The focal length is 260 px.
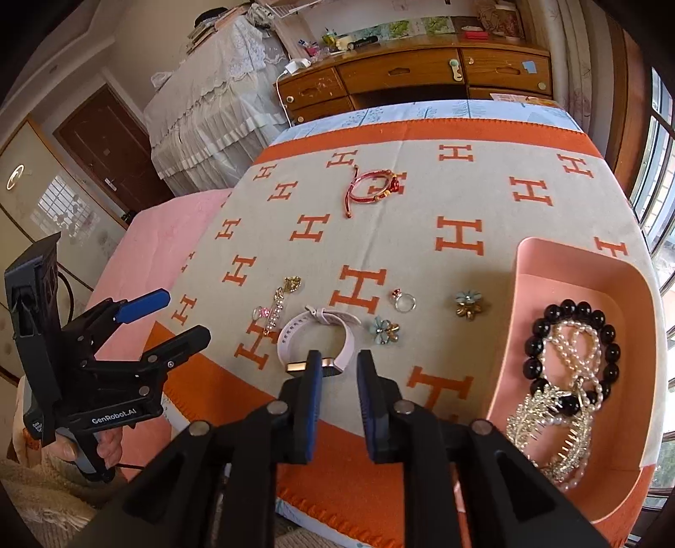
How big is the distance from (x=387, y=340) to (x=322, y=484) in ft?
0.41

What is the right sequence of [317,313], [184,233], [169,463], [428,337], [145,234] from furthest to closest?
[145,234] → [184,233] → [317,313] → [428,337] → [169,463]

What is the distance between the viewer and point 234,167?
1.41m

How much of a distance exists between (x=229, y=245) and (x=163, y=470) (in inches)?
14.13

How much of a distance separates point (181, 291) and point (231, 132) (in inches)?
47.88

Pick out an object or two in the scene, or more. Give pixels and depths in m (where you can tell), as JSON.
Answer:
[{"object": "ring", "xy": [404, 302]}, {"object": "pink tray", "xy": [587, 270]}, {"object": "white watch", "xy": [314, 333], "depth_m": 0.228}, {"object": "red bracelet", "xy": [373, 188]}]

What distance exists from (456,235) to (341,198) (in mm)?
153

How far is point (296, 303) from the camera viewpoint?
0.25 m

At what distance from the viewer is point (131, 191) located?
2213 mm

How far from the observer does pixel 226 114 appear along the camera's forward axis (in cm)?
104.0

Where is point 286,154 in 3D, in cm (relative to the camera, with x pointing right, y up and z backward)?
(-10.5, 27.3, -46.0)

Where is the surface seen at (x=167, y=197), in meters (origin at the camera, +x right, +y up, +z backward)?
(-2.215, 1.211, -2.651)

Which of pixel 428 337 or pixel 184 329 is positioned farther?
pixel 184 329

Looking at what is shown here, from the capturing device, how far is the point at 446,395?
0.16 metres

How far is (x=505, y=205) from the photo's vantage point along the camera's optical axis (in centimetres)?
21.4

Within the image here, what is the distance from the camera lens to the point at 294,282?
264 mm

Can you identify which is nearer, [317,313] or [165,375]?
[165,375]

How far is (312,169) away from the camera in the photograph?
15.01 inches
